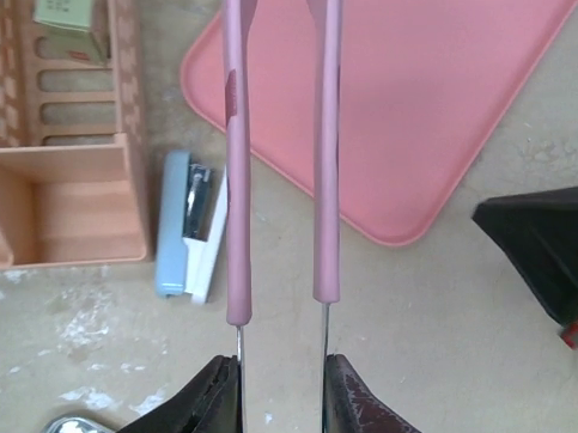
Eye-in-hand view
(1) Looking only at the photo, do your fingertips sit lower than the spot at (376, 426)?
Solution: No.
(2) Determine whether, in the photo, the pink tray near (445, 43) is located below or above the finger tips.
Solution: In the photo, the pink tray near (445, 43) is above the finger tips.
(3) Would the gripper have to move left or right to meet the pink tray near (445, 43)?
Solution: The answer is right.
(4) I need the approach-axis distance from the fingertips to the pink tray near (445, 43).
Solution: 33.6cm in the pointing direction.
